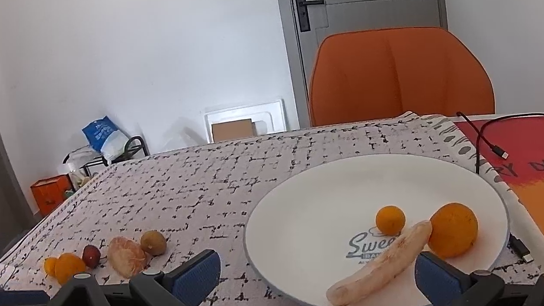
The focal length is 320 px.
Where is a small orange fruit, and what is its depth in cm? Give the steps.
Pixel: (389, 217)
Endpoints: (375, 220), (405, 220)
Size in pixels = 405 - 375 = 30 px
Real size ≈ 2.5 cm
Depth = focal length * real size / size in pixels = 320 * 2.5 / 30 = 26.7 cm
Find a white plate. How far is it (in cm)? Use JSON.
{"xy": [312, 231], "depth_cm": 28.3}
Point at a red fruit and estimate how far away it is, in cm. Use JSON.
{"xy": [91, 254], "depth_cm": 27.5}
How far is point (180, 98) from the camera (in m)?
1.749
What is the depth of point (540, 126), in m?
0.452
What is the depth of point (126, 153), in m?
1.708
